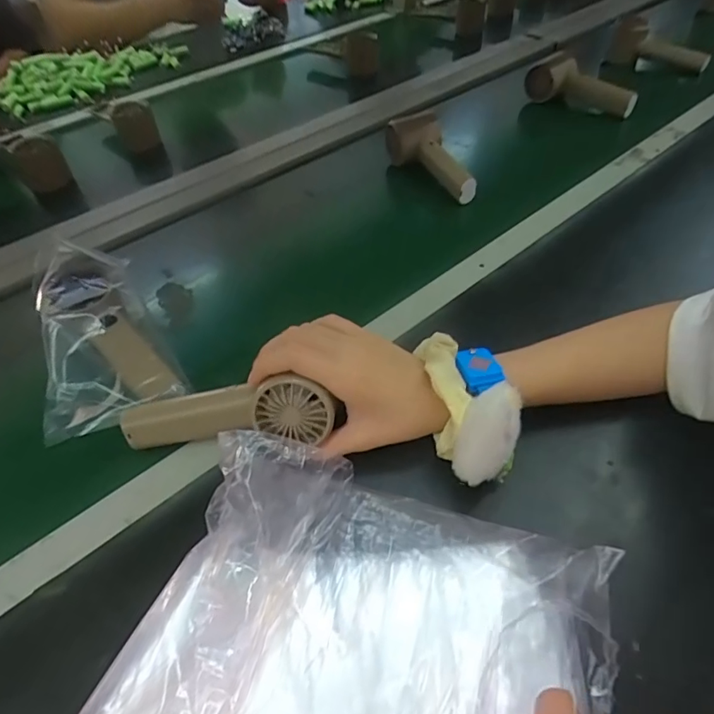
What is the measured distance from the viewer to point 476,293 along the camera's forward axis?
47.0 centimetres

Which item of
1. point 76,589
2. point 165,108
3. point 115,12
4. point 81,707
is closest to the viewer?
point 81,707

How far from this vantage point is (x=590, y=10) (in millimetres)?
1036

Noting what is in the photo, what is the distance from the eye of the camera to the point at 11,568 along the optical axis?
1.028ft

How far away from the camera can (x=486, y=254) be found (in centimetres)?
50.2

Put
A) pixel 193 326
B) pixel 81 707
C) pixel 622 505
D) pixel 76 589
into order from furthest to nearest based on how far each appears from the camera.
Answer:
1. pixel 193 326
2. pixel 622 505
3. pixel 76 589
4. pixel 81 707

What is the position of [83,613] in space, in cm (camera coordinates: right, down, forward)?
(-16.2, 15.2, 29.2)

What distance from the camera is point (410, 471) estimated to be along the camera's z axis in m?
0.349

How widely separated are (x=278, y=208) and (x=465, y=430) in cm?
43.4

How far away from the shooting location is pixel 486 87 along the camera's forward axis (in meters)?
0.824

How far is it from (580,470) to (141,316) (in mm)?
373

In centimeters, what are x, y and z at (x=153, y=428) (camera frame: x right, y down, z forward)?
(-14.6, 5.2, 35.5)

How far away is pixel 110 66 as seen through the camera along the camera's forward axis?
0.995m

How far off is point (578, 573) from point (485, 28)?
1234mm

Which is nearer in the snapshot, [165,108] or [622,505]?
[622,505]

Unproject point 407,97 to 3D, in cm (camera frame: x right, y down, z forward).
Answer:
(8.5, -43.6, 83.0)

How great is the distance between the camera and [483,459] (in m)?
0.310

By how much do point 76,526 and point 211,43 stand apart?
45.28 inches

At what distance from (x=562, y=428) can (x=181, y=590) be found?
0.910 feet

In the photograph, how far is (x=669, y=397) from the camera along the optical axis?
1.190ft

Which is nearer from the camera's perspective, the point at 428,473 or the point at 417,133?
the point at 428,473

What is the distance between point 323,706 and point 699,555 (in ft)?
0.808

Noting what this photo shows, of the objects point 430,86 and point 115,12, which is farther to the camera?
point 115,12
